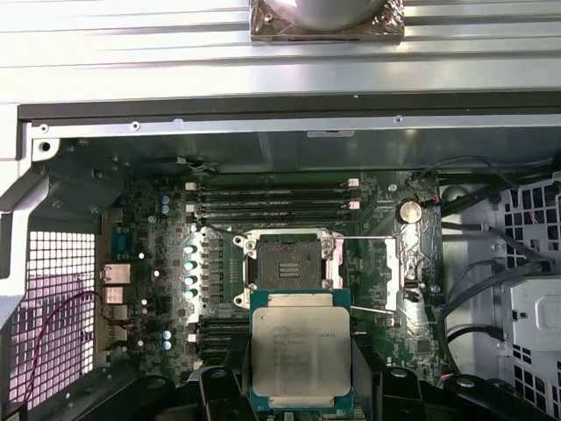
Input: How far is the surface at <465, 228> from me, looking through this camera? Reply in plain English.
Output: The range from the camera to the surface at <465, 228> is 0.336 m.
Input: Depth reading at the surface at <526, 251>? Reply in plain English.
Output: The distance from the camera to the surface at <526, 251> is 0.295 m.
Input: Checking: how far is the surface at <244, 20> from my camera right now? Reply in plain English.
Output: The range from the camera to the surface at <244, 20> is 0.358 m.
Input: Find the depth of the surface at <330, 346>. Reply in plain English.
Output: The surface at <330, 346> is at a depth of 0.151 m.
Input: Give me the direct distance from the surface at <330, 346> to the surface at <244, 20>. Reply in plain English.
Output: The segment joining the surface at <330, 346> and the surface at <244, 20> has a length of 0.336 m.
